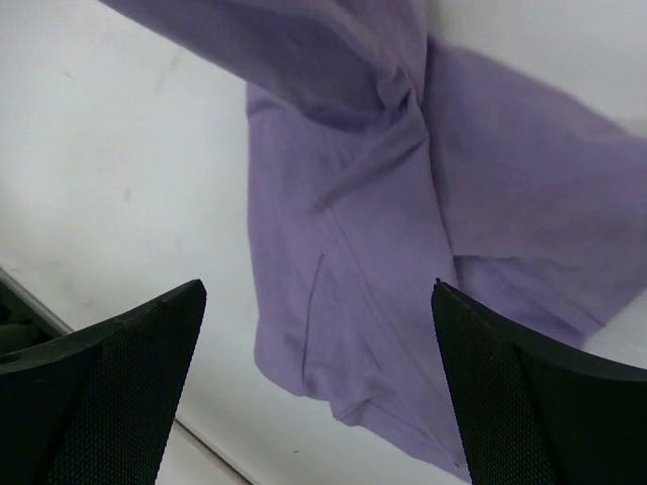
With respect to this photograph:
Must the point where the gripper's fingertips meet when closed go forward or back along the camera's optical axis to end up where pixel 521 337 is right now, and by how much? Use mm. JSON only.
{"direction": "back", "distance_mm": 57}

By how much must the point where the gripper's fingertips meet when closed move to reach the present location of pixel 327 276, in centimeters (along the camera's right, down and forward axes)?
(0.2, 0.7, 13.0)

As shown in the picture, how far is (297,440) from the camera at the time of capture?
0.979 ft

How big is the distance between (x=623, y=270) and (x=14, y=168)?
1.833 feet

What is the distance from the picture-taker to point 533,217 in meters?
0.22

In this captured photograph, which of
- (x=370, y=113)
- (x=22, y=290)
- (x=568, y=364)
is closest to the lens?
(x=568, y=364)

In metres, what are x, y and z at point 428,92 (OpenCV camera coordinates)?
(0.059, -0.090, 0.242)

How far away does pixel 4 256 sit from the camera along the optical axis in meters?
0.45

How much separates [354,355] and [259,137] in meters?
0.17

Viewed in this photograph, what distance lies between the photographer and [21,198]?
0.43 meters

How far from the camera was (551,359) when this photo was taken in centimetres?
7.8

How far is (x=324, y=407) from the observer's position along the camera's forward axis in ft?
0.94

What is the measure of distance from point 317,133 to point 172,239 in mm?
160

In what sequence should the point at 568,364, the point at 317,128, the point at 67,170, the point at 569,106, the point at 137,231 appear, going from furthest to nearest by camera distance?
the point at 67,170, the point at 137,231, the point at 317,128, the point at 569,106, the point at 568,364

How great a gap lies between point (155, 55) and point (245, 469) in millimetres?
354

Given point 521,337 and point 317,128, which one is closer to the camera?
point 521,337

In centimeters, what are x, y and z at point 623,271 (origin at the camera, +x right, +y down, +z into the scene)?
(15.3, 1.7, 20.6)

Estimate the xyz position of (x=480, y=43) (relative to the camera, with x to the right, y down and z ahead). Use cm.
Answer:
(8.6, -11.4, 22.8)

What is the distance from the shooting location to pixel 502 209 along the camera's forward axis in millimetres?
229

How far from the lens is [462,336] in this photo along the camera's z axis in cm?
11.5

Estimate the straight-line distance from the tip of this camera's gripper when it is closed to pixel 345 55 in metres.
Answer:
0.12

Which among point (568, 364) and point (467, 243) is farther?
point (467, 243)

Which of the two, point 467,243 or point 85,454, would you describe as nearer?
point 85,454

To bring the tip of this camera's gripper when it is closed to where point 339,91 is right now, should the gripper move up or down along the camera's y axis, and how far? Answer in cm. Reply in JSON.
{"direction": "up", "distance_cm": 10.3}

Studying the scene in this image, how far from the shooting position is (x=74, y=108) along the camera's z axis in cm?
38.2

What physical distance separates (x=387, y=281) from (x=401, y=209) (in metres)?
0.05

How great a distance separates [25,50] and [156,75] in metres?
0.19
